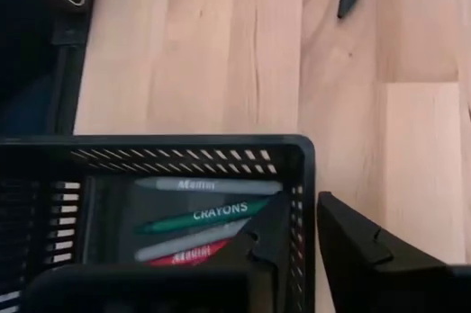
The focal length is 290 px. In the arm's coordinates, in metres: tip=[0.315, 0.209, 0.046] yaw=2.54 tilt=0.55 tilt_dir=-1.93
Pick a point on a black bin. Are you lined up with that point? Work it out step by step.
Black bin: pixel (47, 168)
Going straight down, the gripper lands at: (311, 203)
Offset right in the picture: about -0.140 m
Offset up in the picture: about 0.017 m
Picture right, in the arm's axes = (cos(yaw), sin(yaw)) = (cos(2.54), sin(2.54)) = (-0.824, 0.566)
Picture up, in the arm's axes = (-sin(yaw), cos(yaw)) = (-0.566, -0.824)
Move = offset right * picture right + offset up * picture up = -0.140 * (-0.824, 0.566) + 0.017 * (-0.566, -0.824) = (0.106, -0.093) m
Goal = tip + move = (0.315, 0.209) + (0.106, -0.093) = (0.421, 0.116) m
Length of the move = sqrt(0.106^2 + (-0.093)^2) = 0.141 m
Lined up (within 0.02 m)? 0.141 >= 0.02, so no
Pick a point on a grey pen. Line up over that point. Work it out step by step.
Grey pen: pixel (230, 186)
Going straight down, the gripper lands at: (311, 203)
Offset right in the picture: about -0.045 m
Offset up in the picture: about 0.009 m
Picture right, in the arm's axes = (cos(yaw), sin(yaw)) = (cos(2.54), sin(2.54)) = (-0.824, 0.566)
Picture up, in the arm's axes = (-sin(yaw), cos(yaw)) = (-0.566, -0.824)
Move = offset right * picture right + offset up * picture up = -0.045 * (-0.824, 0.566) + 0.009 * (-0.566, -0.824) = (0.032, -0.033) m
Goal = tip + move = (0.315, 0.209) + (0.032, -0.033) = (0.347, 0.176) m
Length of the move = sqrt(0.032^2 + (-0.033)^2) = 0.046 m
Lined up before the move (within 0.02 m)? 0.046 >= 0.02, so no
